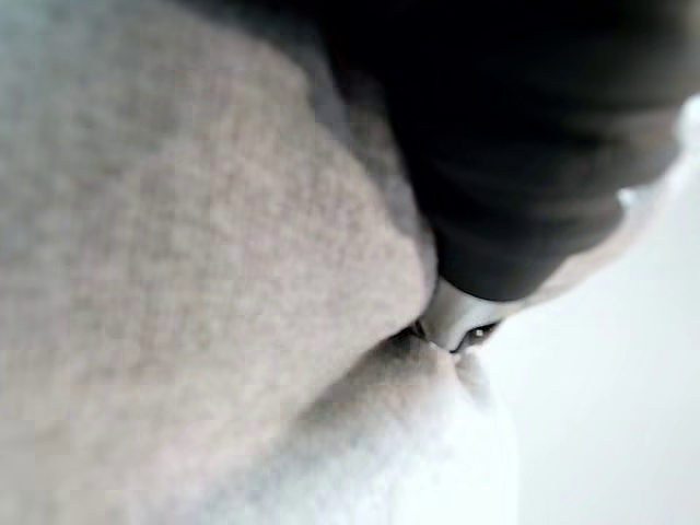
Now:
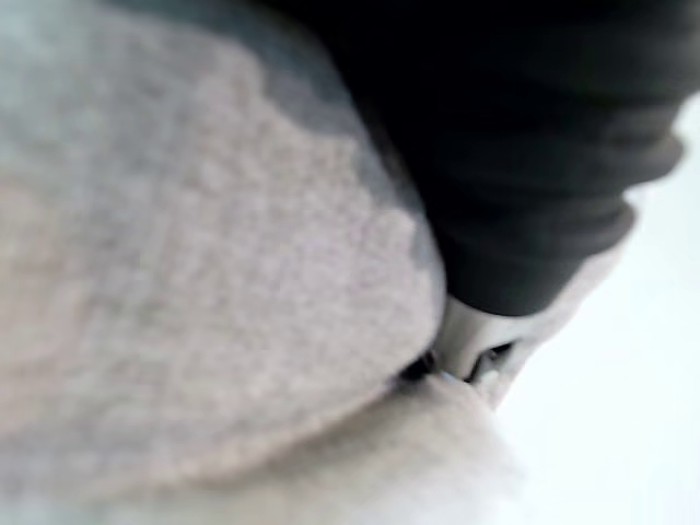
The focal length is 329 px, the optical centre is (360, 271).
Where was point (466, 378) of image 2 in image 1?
on the gripper
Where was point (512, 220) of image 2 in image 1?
on the gripper
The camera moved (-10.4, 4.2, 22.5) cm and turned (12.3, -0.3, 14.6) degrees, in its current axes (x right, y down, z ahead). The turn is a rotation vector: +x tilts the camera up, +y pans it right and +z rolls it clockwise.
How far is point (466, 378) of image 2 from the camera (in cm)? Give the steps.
Same point in image 1: it moves with the camera, so can't triangulate
Estimated depth ≈ 9.7 cm
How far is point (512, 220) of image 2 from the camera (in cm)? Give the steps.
Same point in image 1: it moves with the camera, so can't triangulate
Estimated depth ≈ 6.3 cm
